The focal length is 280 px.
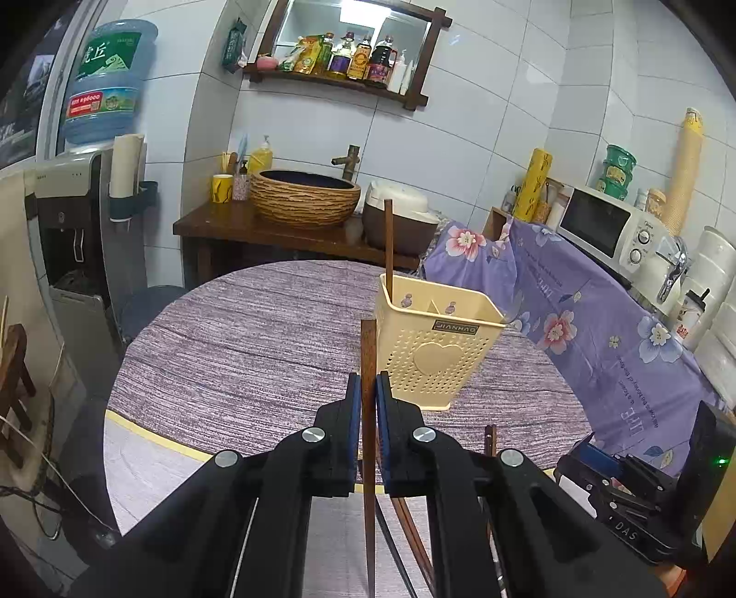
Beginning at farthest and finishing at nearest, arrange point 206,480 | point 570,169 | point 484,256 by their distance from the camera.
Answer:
point 570,169 → point 484,256 → point 206,480

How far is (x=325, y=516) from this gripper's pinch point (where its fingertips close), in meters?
0.182

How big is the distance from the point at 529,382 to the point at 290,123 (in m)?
1.197

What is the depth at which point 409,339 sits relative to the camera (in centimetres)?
27.8

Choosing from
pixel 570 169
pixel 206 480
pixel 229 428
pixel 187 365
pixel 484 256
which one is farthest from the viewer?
pixel 570 169

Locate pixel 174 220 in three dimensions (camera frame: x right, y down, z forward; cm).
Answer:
(-63.3, -28.9, 72.5)

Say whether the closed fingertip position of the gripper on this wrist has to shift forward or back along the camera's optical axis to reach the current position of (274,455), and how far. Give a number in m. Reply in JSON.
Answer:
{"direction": "back", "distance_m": 0.065}

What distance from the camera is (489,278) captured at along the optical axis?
87.9 cm

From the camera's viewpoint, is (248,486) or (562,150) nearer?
(248,486)

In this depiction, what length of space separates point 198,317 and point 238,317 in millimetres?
66

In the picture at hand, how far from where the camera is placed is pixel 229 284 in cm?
48.1

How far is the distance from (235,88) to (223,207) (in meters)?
0.524

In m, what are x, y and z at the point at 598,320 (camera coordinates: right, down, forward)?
(0.680, 0.034, 0.631)

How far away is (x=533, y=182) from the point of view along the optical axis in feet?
3.263

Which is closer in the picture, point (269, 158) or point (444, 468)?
point (444, 468)

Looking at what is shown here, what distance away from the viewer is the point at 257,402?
300mm

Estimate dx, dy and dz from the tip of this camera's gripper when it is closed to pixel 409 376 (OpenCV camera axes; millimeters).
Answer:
(46, 42, 184)

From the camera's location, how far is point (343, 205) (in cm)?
82.6

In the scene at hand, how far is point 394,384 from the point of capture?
32.3 cm

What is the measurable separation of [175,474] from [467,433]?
0.351 meters

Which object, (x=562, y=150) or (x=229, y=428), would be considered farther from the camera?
(x=562, y=150)

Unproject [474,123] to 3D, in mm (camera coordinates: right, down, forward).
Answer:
(480, -845, 1023)

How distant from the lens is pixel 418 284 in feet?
1.053

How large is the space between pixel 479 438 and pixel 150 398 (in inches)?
16.49

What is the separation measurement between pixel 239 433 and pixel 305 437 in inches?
9.48

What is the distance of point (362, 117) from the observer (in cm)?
97.7

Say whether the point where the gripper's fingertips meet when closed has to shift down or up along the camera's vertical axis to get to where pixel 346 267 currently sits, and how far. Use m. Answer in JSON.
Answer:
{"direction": "up", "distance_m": 0.131}
